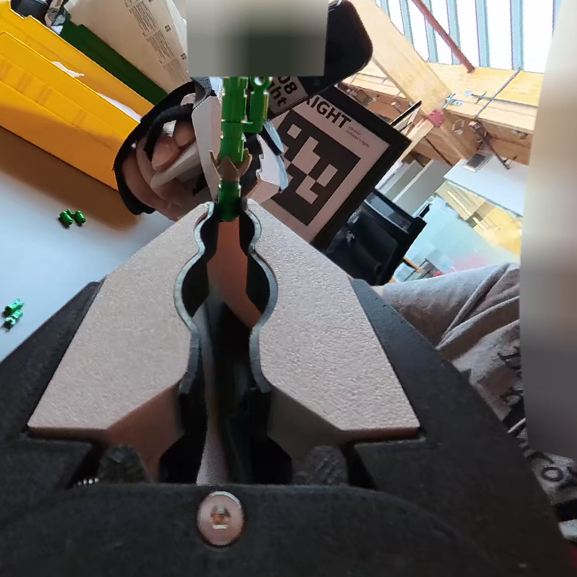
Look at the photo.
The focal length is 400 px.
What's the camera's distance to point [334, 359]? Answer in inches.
3.1 inches
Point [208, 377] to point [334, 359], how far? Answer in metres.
0.309 metres
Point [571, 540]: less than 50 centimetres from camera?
yes
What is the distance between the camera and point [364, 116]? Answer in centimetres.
66.3 centimetres
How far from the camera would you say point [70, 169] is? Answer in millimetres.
469 millimetres
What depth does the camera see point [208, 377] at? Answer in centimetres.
36.9 centimetres
